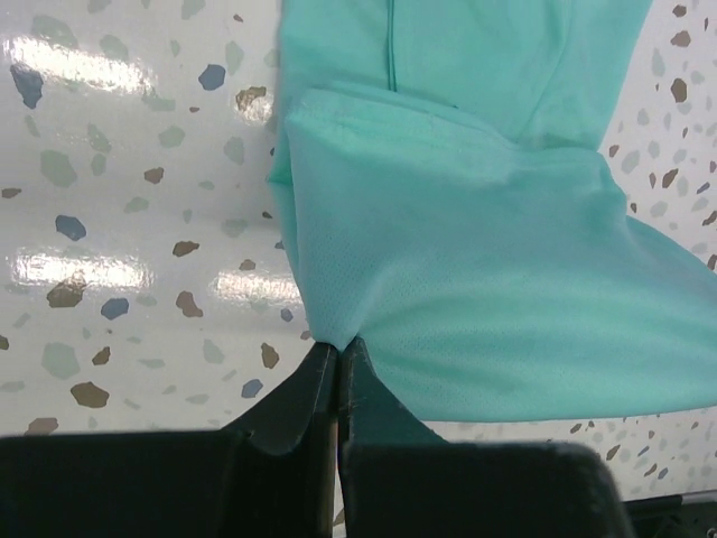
- Compute the depth of the surface at column 37, row 177 in camera coordinates.
- 22.8 centimetres
- If I'm looking through this camera, how far away is the surface at column 68, row 381?
- 25.8 centimetres
- Hey, which is nearer the camera, the surface at column 28, row 84 or the surface at column 466, row 433?
- the surface at column 28, row 84
- What distance is the surface at column 197, row 220 from the camera at?
- 26.0 centimetres
